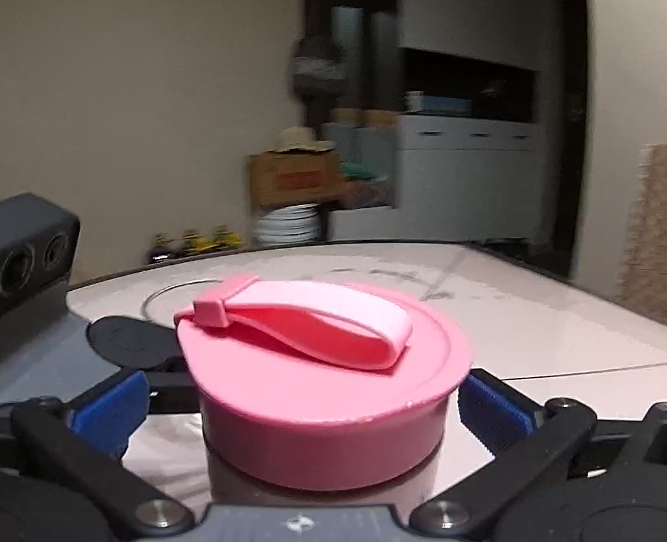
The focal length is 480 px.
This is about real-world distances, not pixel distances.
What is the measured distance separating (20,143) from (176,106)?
0.761 m

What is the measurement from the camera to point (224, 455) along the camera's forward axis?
0.128m

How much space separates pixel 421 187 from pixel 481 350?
209.2 centimetres

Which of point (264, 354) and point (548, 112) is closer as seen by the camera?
point (264, 354)

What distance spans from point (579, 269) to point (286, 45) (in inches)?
68.97

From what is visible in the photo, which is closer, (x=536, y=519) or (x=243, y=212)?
(x=536, y=519)

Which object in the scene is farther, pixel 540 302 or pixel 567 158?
pixel 567 158

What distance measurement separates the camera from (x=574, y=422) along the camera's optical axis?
0.283 ft

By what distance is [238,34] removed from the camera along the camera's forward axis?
6.970 feet

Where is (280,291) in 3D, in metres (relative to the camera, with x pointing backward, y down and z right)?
(-0.149, 0.006, -0.016)

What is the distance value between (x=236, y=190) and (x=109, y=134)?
688mm

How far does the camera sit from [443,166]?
246.3 cm

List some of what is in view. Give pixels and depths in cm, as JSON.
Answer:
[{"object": "pink cap", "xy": [322, 406], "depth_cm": 11.5}]

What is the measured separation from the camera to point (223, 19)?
2.067 metres

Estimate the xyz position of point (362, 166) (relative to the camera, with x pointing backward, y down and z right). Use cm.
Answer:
(-249.0, -54.4, 15.2)

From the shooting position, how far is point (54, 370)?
160 millimetres

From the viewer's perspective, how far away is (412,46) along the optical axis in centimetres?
222.9

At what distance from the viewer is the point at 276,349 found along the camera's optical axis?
0.139m
